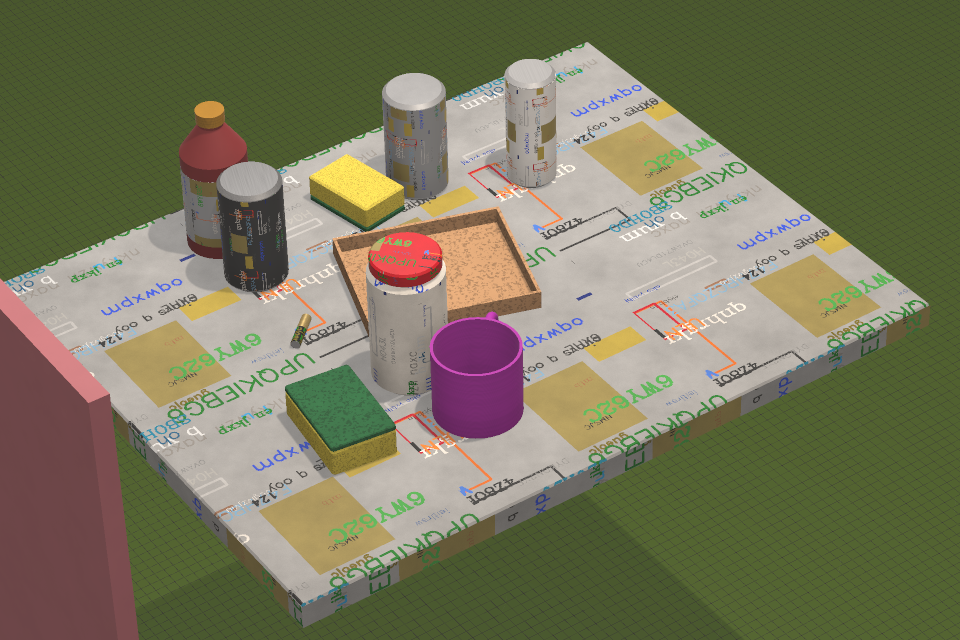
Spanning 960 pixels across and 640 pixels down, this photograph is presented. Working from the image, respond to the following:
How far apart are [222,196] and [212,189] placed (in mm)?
57

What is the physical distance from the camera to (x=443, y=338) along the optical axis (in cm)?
317.7

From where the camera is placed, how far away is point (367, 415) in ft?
10.29

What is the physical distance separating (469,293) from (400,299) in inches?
8.30

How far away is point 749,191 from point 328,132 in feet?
5.01

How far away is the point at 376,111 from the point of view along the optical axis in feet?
16.19

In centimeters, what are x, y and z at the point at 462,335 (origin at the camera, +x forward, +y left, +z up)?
(319.1, 1.7, -1.5)

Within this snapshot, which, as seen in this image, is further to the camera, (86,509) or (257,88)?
(257,88)

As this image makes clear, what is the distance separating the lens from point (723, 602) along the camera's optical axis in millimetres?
4095

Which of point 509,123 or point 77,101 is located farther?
point 77,101

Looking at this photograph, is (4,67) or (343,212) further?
(4,67)

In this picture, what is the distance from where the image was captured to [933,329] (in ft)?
14.78

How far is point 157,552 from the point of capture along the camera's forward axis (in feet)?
13.74

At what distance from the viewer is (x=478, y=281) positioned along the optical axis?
10.986 feet

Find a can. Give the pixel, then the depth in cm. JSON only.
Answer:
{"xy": [416, 134], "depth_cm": 340.6}

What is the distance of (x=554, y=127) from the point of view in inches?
135.52

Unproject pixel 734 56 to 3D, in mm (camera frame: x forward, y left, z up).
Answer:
(5029, -388, 402)

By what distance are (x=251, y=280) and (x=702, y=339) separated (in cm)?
46.0
